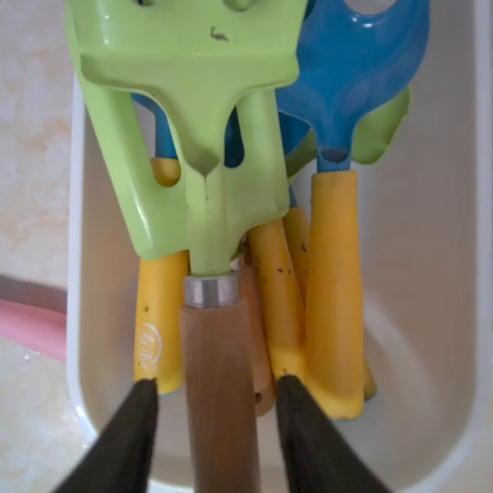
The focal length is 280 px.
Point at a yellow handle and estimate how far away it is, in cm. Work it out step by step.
Location: (333, 336)
Endpoints: (333, 172), (336, 418)
Span in the image = √((336 − 333)² + (418 − 172)²) = 246 px
Physical span ≈ 9.8 cm
Distance = focal length × physical span / span in the image = 280 × 9.8 / 246 = 11.2 cm
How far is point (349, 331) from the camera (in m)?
0.12
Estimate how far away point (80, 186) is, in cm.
11.6
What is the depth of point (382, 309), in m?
0.16
